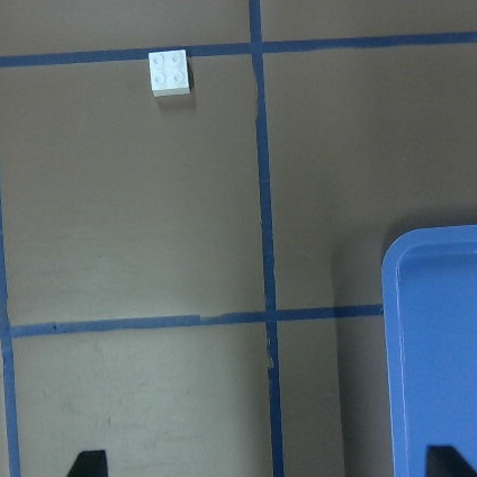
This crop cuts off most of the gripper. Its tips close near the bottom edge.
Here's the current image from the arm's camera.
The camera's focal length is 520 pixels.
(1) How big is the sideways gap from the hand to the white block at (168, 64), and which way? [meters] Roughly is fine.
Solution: 0.06 meters to the left
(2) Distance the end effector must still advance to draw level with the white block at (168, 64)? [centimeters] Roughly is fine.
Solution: 31 centimeters
